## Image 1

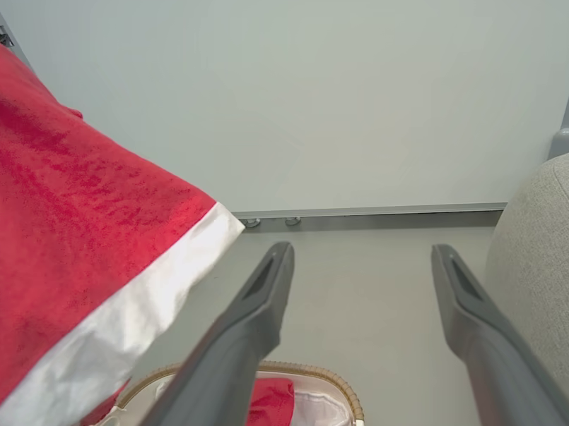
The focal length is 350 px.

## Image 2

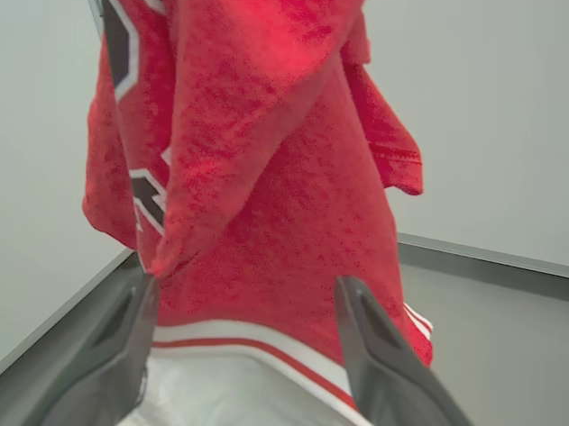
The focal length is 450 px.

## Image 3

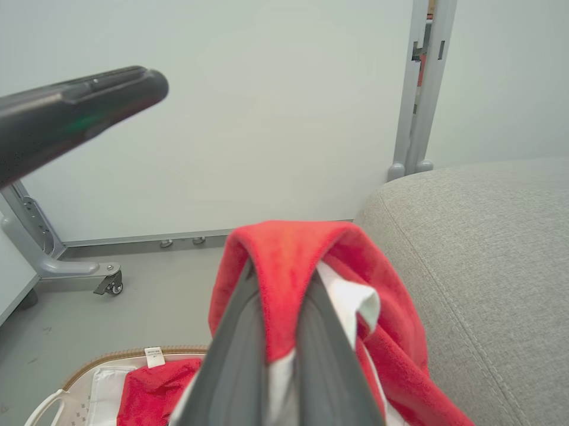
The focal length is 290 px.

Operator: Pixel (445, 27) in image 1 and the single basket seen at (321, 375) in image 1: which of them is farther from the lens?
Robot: My answer is pixel (445, 27) in image 1.
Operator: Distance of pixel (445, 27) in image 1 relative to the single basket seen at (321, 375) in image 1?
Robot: Approximately 0.513 m.
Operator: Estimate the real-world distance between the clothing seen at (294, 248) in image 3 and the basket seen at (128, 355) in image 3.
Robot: It comes to 0.475 m.
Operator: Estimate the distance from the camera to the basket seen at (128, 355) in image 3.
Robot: Maybe 0.433 m.
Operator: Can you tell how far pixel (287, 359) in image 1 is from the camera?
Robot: I'd say 0.575 m.
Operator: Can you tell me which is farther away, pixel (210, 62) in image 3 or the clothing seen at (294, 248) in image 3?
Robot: Pixel (210, 62) in image 3.
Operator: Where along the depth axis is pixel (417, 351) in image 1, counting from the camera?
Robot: It's 0.518 m away.
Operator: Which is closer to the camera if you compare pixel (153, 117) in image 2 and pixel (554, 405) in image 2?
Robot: Pixel (153, 117) in image 2 is closest.
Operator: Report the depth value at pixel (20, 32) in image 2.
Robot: Maybe 0.508 m.
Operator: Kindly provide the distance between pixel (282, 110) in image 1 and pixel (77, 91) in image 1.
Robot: I'd say 0.390 m.
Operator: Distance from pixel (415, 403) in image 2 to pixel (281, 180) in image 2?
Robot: I'd say 0.067 m.
